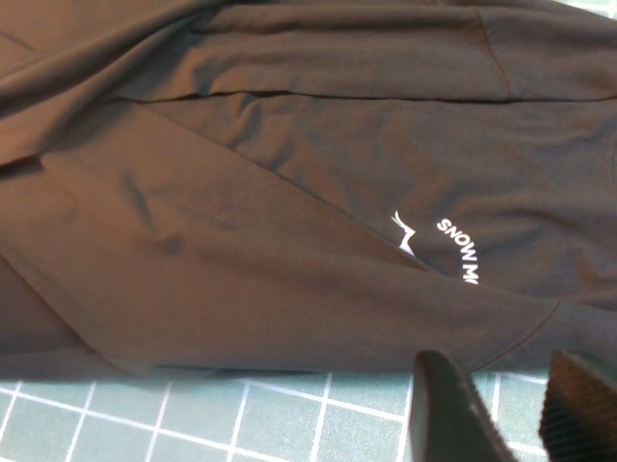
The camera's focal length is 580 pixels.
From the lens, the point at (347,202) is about 0.40 metres away.
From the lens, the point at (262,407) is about 0.36 metres away.
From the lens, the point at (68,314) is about 0.39 metres away.
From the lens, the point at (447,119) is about 0.42 metres away.
